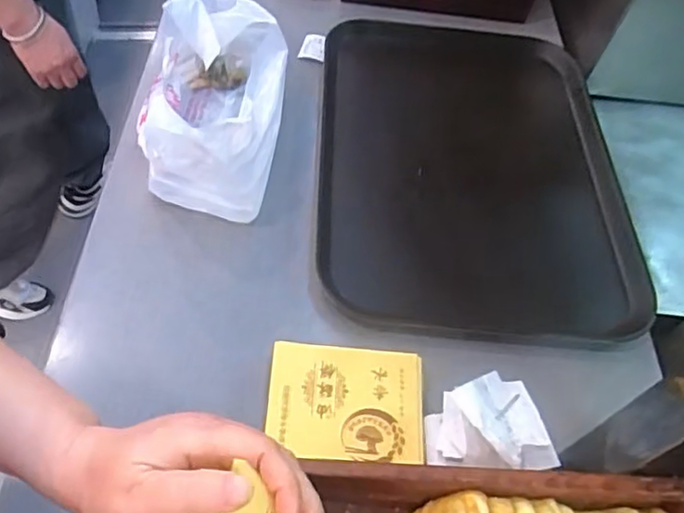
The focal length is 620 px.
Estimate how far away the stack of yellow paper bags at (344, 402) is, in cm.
56.1
